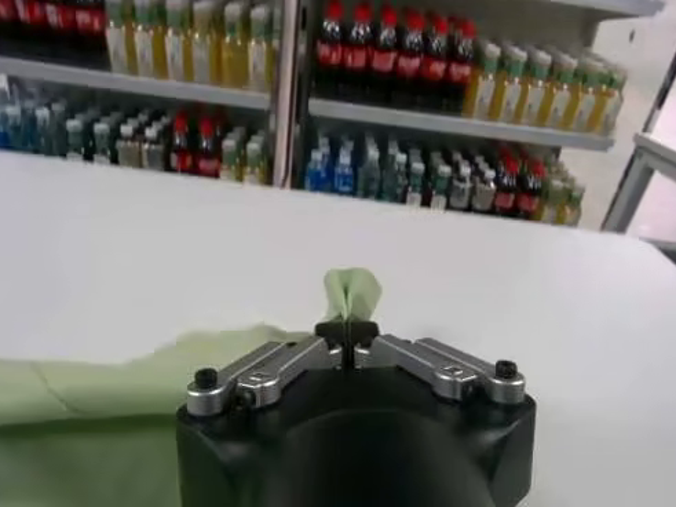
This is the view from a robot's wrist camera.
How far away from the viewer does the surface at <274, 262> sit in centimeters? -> 38.8
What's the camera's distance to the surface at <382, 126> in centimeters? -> 147.9
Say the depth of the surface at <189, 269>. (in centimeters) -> 36.5
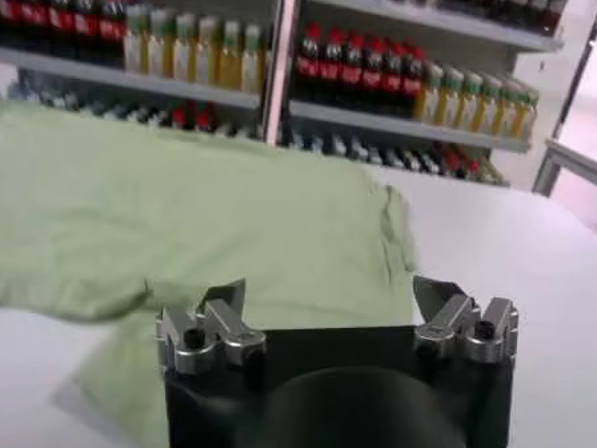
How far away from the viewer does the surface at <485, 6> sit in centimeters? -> 139.3
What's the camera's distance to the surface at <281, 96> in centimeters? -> 135.4
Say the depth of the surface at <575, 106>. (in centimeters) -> 206.2
